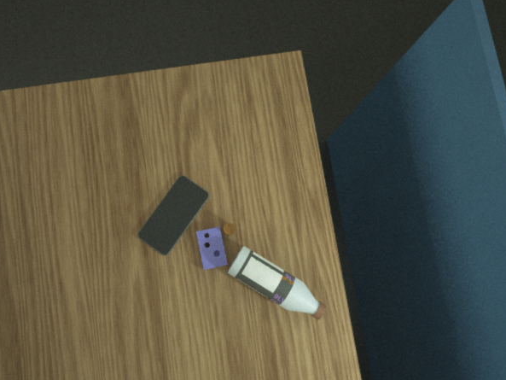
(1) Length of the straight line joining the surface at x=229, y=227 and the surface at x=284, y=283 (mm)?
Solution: 141
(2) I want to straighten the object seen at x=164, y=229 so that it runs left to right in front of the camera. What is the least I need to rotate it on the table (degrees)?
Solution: 56
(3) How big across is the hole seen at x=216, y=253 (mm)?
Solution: 12
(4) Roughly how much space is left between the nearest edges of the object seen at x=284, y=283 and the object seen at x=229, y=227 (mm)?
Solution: 29
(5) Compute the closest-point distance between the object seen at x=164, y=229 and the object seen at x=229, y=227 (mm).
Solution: 56
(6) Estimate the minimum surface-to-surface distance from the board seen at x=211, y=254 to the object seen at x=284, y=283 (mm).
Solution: 7
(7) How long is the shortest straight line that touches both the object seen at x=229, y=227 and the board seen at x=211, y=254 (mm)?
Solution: 5
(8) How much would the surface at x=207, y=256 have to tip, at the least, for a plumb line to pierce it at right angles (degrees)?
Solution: 0
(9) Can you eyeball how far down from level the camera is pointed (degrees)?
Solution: 79
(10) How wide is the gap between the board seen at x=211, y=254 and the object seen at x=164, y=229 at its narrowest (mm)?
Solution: 19
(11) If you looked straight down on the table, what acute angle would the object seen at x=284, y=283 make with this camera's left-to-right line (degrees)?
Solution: 31
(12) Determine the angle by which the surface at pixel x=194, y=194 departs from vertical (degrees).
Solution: 90
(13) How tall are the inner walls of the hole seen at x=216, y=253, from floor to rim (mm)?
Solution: 8
